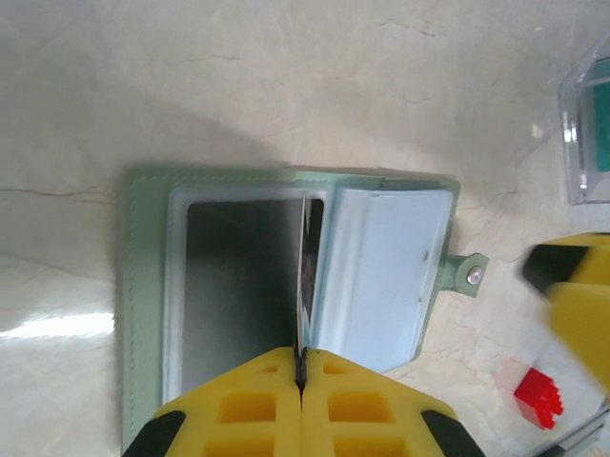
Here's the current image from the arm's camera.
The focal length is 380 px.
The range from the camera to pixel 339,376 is 0.074 metres.
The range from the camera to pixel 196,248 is 0.120 metres.
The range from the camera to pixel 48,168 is 0.095 metres.
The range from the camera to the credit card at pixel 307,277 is 0.147 metres.
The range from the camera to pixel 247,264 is 0.131 metres.
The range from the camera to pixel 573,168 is 0.263 metres.
